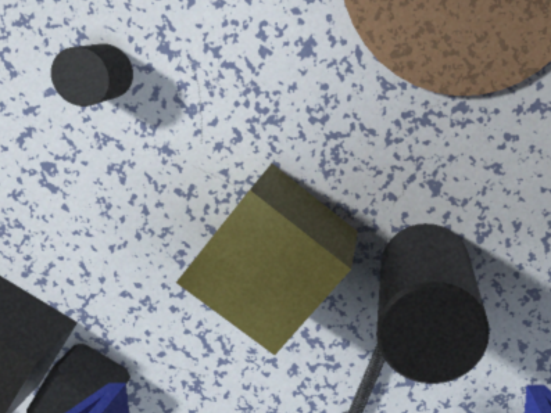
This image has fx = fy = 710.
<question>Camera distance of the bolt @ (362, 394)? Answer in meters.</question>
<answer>0.279 meters</answer>
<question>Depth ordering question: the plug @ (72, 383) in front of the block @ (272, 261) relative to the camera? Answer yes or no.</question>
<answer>No</answer>
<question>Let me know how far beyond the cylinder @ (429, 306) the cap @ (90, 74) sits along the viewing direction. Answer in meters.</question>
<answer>0.040 meters</answer>
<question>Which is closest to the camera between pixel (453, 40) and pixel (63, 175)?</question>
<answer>Pixel (453, 40)</answer>
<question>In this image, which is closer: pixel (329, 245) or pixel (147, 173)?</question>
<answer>Pixel (329, 245)</answer>
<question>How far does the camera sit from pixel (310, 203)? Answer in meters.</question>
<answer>0.258 meters</answer>
